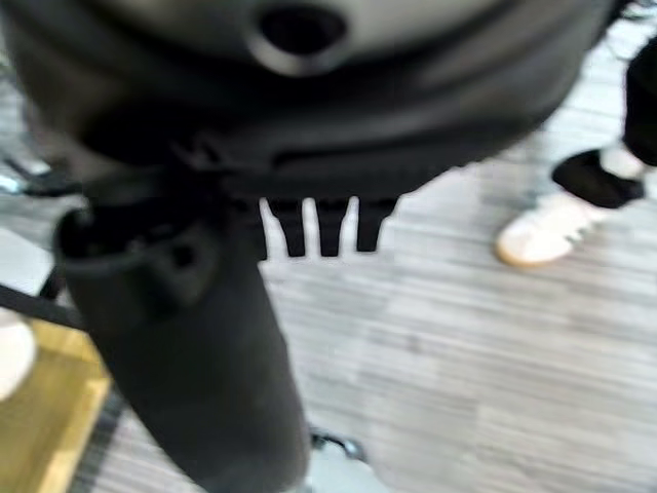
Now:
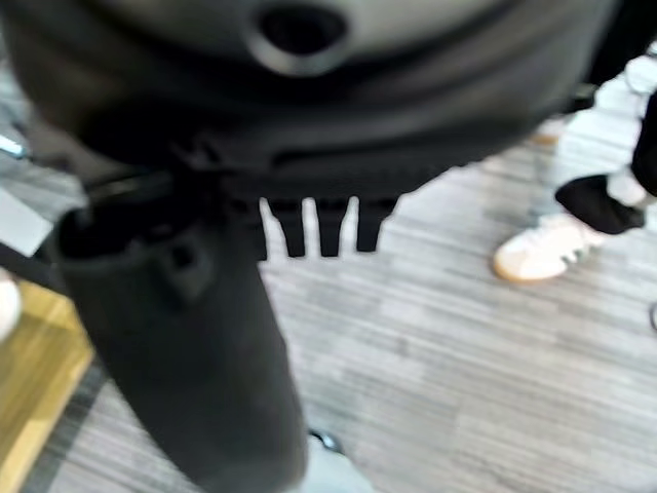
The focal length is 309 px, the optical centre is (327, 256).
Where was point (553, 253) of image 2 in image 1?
[556, 233]
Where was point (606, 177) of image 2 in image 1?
[598, 152]
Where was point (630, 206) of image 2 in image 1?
[628, 179]
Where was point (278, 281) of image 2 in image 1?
[282, 288]
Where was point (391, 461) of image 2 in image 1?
[414, 460]
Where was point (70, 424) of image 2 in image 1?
[96, 451]
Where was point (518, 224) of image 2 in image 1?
[517, 206]
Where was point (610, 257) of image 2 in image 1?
[614, 231]
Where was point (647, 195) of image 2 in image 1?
[643, 166]
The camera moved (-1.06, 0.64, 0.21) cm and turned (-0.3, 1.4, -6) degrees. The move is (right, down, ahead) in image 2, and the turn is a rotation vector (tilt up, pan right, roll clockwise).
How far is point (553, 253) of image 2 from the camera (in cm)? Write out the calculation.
Match in image 1: (556, 233)
Lens distortion: small
With the camera's turn undone = (556, 233) rotated by (0.3, -1.4, 6) degrees = (546, 255)
Shift in x = 546 - 553 = -7 px, too small to triangulate
Depth by eye: about 61.4 cm
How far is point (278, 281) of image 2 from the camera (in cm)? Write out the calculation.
Match in image 1: (282, 288)
Lens distortion: small
With the camera's turn undone = (282, 288) rotated by (0.3, -1.4, 6) degrees = (271, 281)
Shift in x = 271 - 278 = -7 px, too small to triangulate
Depth by eye: about 64.2 cm
